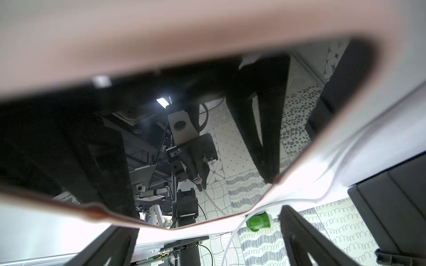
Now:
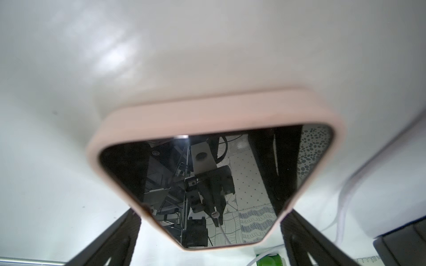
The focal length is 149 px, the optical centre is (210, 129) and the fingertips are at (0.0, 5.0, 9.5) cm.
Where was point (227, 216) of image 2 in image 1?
[215, 184]
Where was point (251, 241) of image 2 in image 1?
[239, 207]
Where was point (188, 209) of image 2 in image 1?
[177, 183]
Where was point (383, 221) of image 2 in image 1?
[365, 172]
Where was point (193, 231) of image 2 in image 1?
[183, 202]
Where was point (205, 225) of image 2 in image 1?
[194, 195]
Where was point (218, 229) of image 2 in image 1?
[206, 195]
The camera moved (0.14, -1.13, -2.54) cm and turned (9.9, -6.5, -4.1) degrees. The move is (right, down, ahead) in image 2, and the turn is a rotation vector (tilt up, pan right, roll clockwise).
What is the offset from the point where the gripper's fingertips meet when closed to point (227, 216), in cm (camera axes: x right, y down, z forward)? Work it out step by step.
Same point in image 1: (215, 184)
Lens distortion: small
Without the rotation = (215, 184) rotated by (-9.9, 6.5, 4.1) degrees = (228, 217)
Disparity in x = 228 - 227 = 1 px, too small to triangulate
Estimated depth ≈ 9.6 cm
Right of the camera ≈ 1.1 cm
Down from the camera ≈ 5.2 cm
From the fingertips = (right, down, depth) - fingertips = (1.1, 5.2, 9.6) - (0.0, 5.0, 9.5) = (1.1, 0.2, 0.1) cm
Between the fingers? yes
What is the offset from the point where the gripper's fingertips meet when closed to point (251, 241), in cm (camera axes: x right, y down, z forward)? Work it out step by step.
Same point in image 1: (239, 207)
Lens distortion: small, but non-square pixels can throw off triangulation
Estimated depth ≈ 12.6 cm
Right of the camera ≈ 3.4 cm
Down from the camera ≈ 8.9 cm
From the fingertips = (right, down, depth) - fingertips = (3.4, 8.9, 12.6) - (0.0, 5.0, 9.5) = (3.4, 3.9, 3.1) cm
Between the fingers? no
